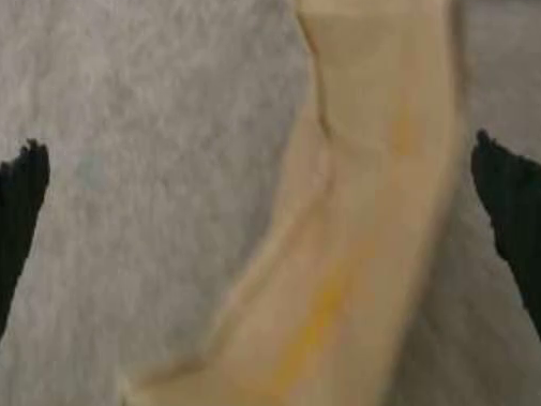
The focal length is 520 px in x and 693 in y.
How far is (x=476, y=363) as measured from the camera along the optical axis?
0.664 feet

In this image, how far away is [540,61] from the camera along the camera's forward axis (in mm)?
229

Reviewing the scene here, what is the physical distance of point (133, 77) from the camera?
1.138 ft

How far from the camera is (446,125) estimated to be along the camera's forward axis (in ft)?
0.49

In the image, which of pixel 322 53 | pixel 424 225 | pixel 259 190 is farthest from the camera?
pixel 259 190

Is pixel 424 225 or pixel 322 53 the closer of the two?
pixel 424 225

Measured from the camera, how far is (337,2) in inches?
7.41

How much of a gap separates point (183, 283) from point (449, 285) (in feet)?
0.42

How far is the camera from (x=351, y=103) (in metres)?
0.18

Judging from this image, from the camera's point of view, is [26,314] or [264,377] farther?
[26,314]

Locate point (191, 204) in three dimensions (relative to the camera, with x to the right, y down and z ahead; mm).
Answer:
(-44, 0, 288)

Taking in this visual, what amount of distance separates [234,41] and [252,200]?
88 millimetres

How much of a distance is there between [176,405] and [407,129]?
0.10 meters

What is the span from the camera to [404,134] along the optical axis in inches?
6.27

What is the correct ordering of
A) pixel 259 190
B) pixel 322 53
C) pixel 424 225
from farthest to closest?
pixel 259 190, pixel 322 53, pixel 424 225

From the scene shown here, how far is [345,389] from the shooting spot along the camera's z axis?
0.15 m

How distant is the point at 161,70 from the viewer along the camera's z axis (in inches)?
13.26

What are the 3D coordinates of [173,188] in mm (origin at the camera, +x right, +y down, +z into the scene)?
(-57, -7, 297)

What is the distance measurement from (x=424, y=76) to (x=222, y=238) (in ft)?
0.46

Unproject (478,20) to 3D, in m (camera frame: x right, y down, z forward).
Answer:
(0.095, -0.063, 0.247)

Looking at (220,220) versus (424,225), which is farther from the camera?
(220,220)

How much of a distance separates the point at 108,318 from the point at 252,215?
3.68 inches

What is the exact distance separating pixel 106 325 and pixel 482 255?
19.1 centimetres
